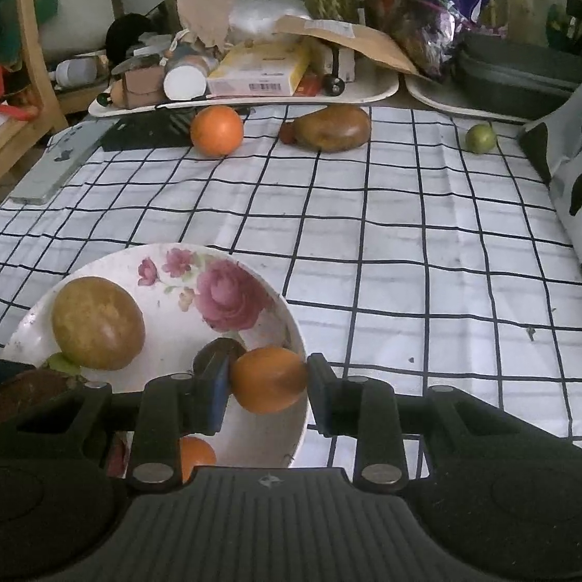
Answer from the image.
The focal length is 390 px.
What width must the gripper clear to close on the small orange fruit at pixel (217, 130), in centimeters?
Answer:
About 5 cm across.
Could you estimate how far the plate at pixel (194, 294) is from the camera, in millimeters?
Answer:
Its depth is about 253 mm.
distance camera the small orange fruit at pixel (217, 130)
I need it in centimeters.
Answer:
I'd estimate 34 cm.
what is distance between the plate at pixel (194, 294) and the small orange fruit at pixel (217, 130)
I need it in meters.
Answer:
Somewhere around 0.17 m.
